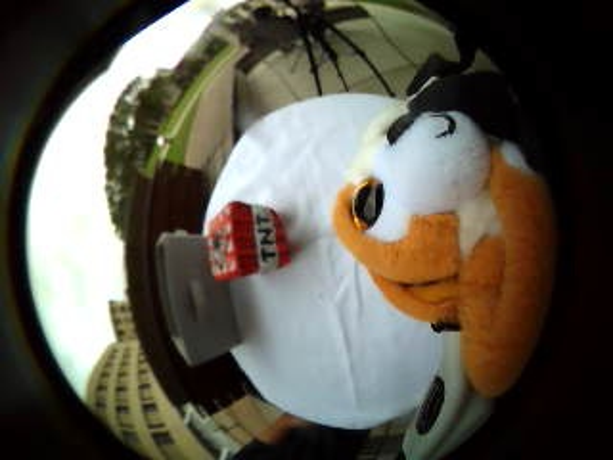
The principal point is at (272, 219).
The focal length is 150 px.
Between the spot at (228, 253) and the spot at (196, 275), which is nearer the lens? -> spot at (228, 253)
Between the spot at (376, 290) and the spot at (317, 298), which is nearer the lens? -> spot at (376, 290)
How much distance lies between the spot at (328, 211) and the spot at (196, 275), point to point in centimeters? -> 32.3
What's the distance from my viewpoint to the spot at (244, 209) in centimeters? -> 24.6
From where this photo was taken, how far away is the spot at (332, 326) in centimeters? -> 18.8
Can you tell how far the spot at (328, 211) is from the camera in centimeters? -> 22.0
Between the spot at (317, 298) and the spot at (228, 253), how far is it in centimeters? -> 15.8
